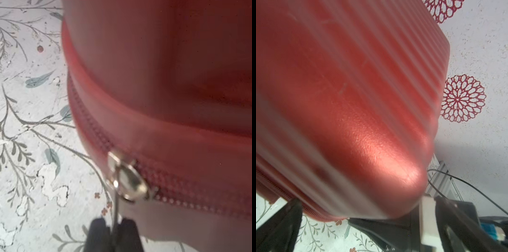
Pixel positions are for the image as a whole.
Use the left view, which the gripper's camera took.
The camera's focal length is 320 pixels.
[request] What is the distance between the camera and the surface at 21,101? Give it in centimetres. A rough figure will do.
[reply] around 26 cm
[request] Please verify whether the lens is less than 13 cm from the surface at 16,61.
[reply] no
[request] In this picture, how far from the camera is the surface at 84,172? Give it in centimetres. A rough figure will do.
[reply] around 23 cm
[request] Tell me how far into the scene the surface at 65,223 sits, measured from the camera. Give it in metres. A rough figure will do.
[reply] around 0.21 m
